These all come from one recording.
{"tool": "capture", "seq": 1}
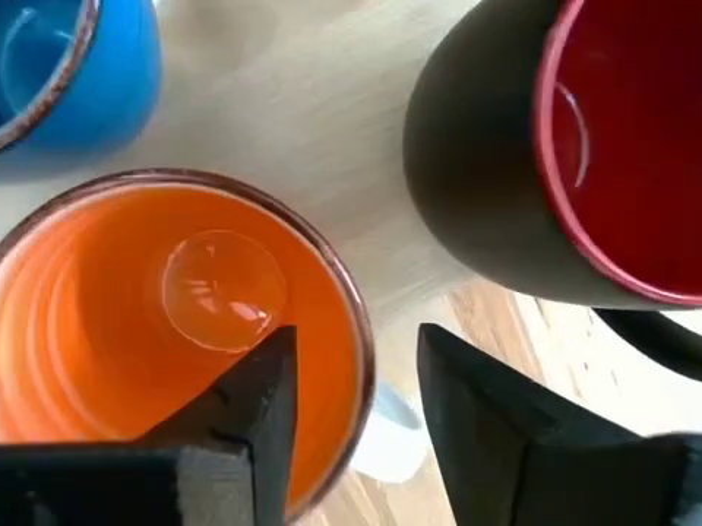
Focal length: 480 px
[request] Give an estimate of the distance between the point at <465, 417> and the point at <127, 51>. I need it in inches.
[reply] 4 inches
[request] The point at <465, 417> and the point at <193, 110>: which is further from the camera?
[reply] the point at <193, 110>
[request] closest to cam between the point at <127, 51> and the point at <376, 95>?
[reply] the point at <127, 51>
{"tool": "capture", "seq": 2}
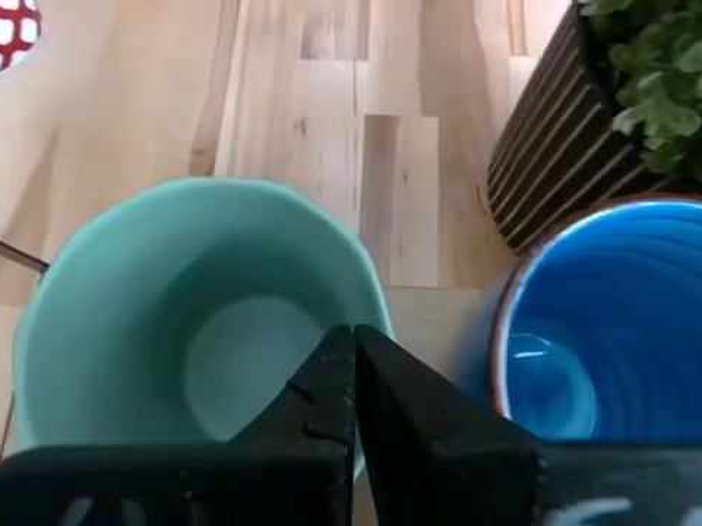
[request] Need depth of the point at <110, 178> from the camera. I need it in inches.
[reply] 11 inches
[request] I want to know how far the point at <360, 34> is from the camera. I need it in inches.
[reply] 12 inches
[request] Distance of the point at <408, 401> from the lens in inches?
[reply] 3 inches
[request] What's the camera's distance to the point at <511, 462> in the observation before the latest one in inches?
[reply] 3 inches
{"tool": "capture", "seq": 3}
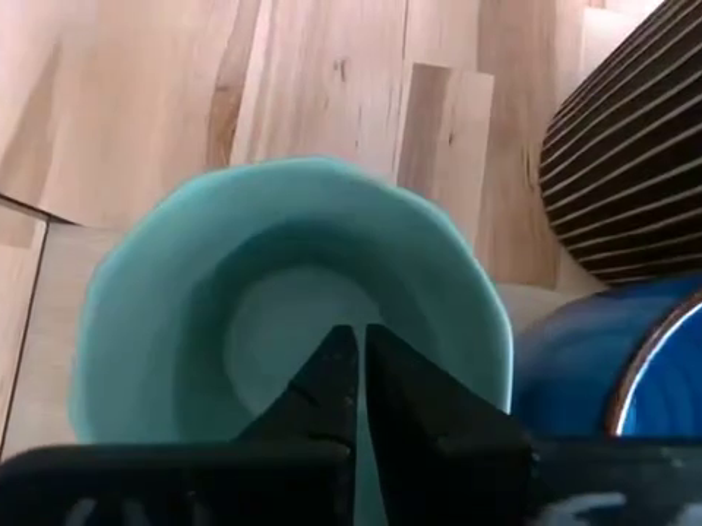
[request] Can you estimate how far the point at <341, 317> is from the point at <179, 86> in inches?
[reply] 7 inches
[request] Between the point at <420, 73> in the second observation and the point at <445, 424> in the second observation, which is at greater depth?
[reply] the point at <420, 73> in the second observation
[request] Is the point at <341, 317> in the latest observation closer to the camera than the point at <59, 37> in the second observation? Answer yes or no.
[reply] yes
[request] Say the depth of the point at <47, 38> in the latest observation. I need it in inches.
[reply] 10 inches
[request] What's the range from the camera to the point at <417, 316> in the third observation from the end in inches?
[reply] 10 inches
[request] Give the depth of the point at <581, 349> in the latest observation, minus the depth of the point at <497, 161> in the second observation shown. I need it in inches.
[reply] -6 inches
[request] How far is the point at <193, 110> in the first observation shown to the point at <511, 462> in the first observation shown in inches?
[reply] 7 inches
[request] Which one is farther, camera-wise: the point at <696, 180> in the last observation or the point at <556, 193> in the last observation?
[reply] the point at <556, 193> in the last observation
